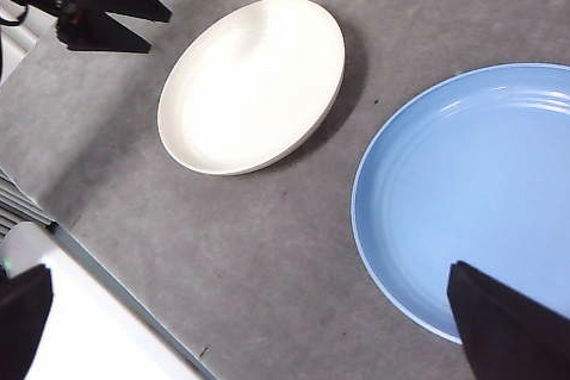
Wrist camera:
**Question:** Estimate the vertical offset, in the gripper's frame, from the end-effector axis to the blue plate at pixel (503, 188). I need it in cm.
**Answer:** The up/down offset of the blue plate at pixel (503, 188) from the tool axis, in the tool frame, is 8.3 cm down.

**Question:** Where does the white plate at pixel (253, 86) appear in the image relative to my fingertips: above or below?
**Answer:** In the image, the white plate at pixel (253, 86) is above the fingertips.

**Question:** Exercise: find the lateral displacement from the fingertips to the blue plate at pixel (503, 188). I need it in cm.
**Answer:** Measured left/right from the fingertips, the blue plate at pixel (503, 188) sits 16.9 cm right.

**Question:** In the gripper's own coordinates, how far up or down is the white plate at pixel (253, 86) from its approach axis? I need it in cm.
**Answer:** For the arm to point straight at the white plate at pixel (253, 86), its up/down shift in the gripper's frame is 6.0 cm down.

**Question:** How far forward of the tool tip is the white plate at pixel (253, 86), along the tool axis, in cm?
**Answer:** To be level with the white plate at pixel (253, 86), the gripper must still advance 41.2 cm.

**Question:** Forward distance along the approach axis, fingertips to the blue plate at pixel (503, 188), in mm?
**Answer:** Only counting the approach direction, the blue plate at pixel (503, 188) is forward of the fingertip plane by 224 mm.

